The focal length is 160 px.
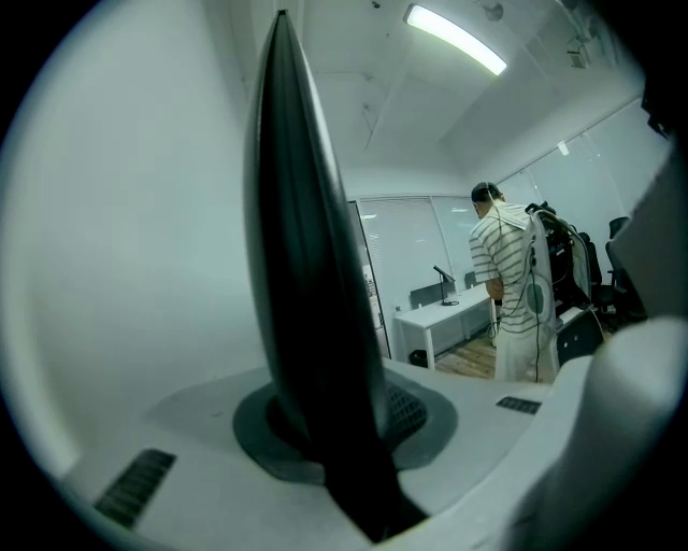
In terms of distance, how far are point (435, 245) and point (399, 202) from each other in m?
0.773

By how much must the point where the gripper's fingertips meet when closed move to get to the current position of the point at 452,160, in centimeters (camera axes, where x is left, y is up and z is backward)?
(-190.1, 209.0, -211.0)

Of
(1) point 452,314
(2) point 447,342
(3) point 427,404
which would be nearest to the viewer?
(3) point 427,404

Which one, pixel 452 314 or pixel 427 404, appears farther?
pixel 452 314

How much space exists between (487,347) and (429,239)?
164.6cm

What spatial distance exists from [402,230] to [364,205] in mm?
590

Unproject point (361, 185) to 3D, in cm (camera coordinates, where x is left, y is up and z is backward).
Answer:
(-22.5, 118.3, -197.4)

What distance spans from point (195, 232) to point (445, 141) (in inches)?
146.89

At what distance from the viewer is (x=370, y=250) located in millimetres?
1937

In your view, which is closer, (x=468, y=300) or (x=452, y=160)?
(x=468, y=300)

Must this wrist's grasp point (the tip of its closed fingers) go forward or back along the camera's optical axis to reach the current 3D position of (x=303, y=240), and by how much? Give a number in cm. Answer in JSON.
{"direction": "back", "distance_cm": 7.7}

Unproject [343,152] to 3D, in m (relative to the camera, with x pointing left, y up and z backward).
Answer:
(0.016, 1.737, -1.970)

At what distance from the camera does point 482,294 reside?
5.468 ft

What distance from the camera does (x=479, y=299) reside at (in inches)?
59.73

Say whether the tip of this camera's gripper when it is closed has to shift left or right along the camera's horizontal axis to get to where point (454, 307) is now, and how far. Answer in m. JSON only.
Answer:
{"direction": "right", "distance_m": 1.201}

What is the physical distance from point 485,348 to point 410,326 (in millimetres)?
1095

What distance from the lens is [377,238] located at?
1.959 m

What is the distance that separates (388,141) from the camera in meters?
2.046

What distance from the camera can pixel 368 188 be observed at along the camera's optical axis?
6.499ft

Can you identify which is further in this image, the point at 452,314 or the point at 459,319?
the point at 459,319

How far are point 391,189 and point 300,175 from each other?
238.6 cm

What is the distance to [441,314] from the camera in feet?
4.941

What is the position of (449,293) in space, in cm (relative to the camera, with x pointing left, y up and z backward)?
(-145.8, -25.0, -201.4)

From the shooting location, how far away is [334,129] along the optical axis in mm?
1837

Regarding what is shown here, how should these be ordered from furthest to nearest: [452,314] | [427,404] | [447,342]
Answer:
[447,342]
[452,314]
[427,404]

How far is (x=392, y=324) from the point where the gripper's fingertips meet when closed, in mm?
1932

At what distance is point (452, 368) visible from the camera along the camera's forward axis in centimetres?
153.3
